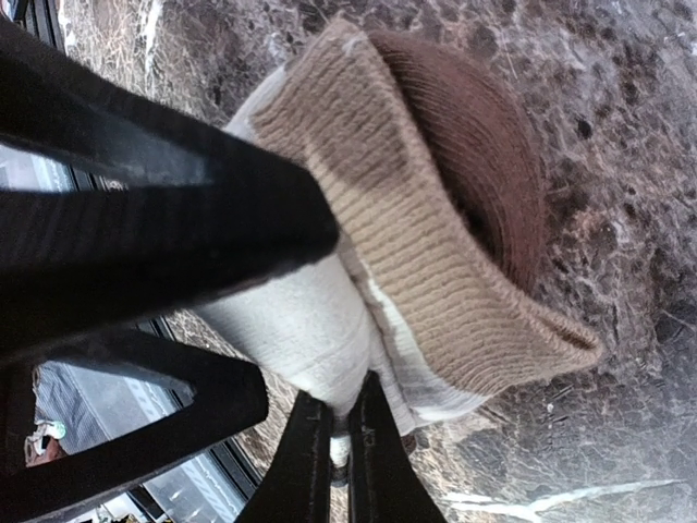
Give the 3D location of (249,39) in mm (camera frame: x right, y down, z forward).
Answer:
(-22, -56, 80)

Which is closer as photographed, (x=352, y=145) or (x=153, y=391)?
(x=352, y=145)

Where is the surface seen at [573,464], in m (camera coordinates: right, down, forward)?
(0.059, 0.051, 0.071)

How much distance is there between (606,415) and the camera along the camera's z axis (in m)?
0.063

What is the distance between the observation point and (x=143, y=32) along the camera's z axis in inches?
4.01

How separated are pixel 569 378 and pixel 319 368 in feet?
0.174

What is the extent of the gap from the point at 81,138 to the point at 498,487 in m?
0.123

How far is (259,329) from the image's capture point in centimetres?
7.0

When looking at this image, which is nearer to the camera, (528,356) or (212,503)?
(528,356)

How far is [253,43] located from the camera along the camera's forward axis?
80 millimetres

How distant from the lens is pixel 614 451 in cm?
6.4

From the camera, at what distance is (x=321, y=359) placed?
69 millimetres

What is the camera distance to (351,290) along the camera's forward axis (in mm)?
71

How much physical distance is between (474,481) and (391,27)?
0.384 ft

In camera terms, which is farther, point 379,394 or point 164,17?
point 164,17

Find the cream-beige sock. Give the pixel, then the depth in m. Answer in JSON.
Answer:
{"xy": [436, 251], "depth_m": 0.062}

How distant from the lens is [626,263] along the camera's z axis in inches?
2.08

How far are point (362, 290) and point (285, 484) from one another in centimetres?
3.9
